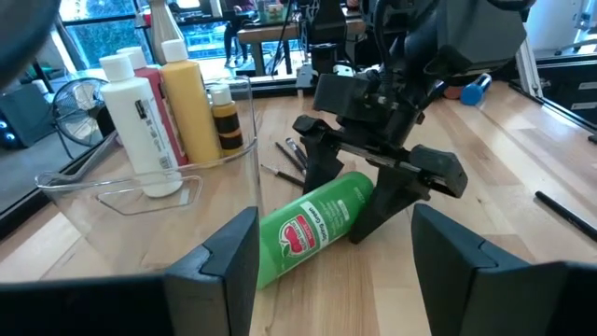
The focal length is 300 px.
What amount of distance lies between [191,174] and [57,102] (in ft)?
10.114

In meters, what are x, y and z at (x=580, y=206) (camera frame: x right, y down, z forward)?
(0.268, 0.034, 0.286)

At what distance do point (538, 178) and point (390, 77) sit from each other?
0.212 m

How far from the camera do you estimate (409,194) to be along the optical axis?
0.851ft

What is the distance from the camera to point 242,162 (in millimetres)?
225

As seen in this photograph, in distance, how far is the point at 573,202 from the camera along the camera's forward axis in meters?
0.292

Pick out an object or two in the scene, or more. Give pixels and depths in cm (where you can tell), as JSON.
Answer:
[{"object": "yellow bottle", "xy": [191, 106], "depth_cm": 38.6}, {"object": "clear tray", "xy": [140, 187]}, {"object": "red bottle", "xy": [160, 103]}, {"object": "white bottle", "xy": [140, 121], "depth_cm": 32.1}, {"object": "small amber bottle", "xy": [224, 121], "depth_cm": 41.6}]

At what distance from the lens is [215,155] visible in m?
0.434

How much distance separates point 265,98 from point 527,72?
504 millimetres

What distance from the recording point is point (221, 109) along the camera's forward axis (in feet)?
1.340

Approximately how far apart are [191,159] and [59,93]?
9.373ft

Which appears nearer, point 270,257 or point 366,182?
point 270,257

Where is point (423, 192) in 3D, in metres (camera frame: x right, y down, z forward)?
(0.106, 0.019, 0.259)

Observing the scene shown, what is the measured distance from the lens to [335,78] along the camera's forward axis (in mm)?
248

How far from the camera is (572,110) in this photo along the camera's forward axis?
618 millimetres

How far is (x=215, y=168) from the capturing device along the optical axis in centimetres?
21.8

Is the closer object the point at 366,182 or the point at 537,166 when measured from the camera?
the point at 366,182
